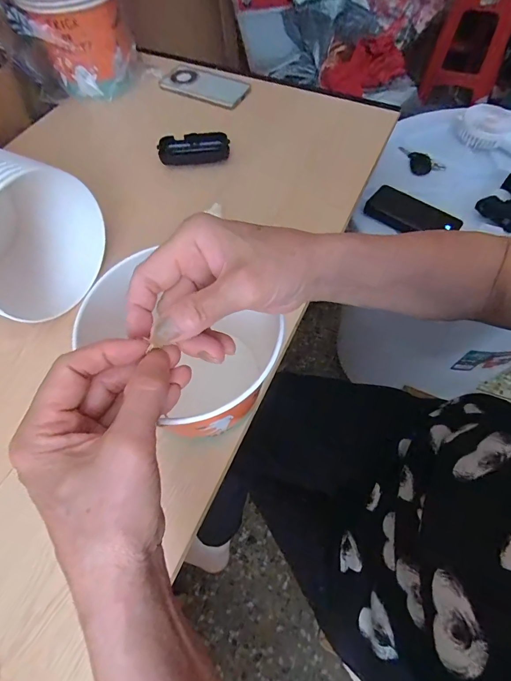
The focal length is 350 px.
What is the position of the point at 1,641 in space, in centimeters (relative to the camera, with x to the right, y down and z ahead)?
(-21.4, 25.4, 29.8)

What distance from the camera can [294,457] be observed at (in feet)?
1.497

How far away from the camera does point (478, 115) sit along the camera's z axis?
749 millimetres

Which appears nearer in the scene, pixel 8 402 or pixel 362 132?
pixel 8 402

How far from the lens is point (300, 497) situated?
46.2cm

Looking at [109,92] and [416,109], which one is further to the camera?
[416,109]

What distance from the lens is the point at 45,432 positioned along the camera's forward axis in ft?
0.594

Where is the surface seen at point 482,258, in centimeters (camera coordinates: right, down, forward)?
(19.7, -7.1, 30.6)

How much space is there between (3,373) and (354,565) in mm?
451

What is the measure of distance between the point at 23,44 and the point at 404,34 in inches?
49.50

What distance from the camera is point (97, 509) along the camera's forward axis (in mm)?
167

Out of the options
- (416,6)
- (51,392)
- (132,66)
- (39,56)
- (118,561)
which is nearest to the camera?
(118,561)

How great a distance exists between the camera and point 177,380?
224mm

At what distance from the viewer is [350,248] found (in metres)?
0.237

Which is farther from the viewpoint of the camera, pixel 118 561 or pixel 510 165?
pixel 510 165

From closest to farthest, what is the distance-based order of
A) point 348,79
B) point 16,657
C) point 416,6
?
point 16,657 < point 348,79 < point 416,6

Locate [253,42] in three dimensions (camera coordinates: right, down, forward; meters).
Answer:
(-0.006, -0.925, 1.095)

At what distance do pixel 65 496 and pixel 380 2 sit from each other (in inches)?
68.57

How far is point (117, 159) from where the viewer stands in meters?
0.677

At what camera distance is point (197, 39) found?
1.093 metres

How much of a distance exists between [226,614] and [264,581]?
119mm

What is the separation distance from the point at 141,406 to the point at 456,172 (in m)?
0.801
